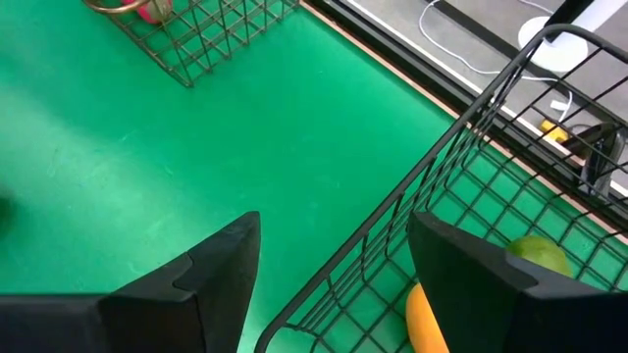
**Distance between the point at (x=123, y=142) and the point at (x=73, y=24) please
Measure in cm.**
The distance is about 17.2 cm.

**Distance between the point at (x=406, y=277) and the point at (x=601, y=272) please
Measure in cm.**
The distance is about 17.0 cm.

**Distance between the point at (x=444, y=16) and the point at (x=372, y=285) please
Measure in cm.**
The distance is about 168.1 cm.

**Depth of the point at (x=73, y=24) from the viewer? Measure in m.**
Estimated at 0.357 m.

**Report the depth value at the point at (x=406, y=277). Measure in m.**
0.271 m.

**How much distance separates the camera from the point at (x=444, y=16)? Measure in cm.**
Roughly 156.7 cm.

